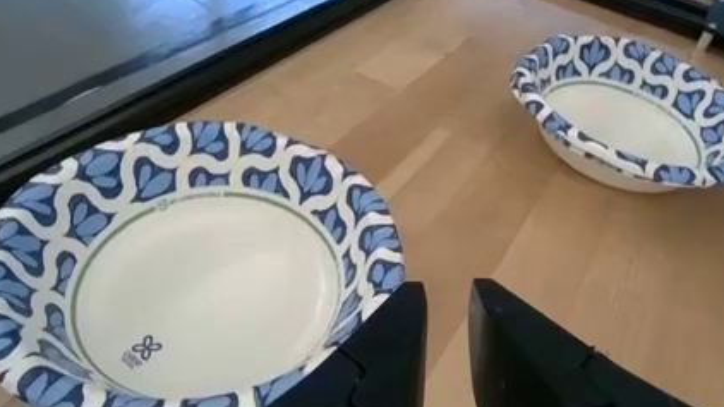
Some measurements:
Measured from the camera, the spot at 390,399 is 6.1 cm away.
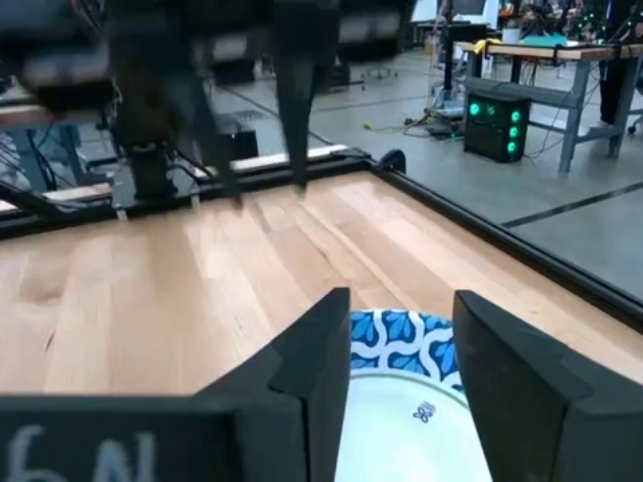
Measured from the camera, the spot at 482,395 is 8.3 cm away.
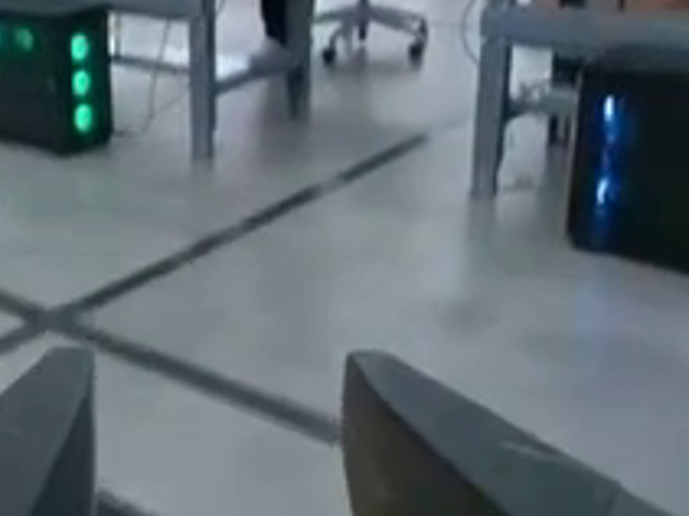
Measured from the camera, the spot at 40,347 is 220.7 cm away.
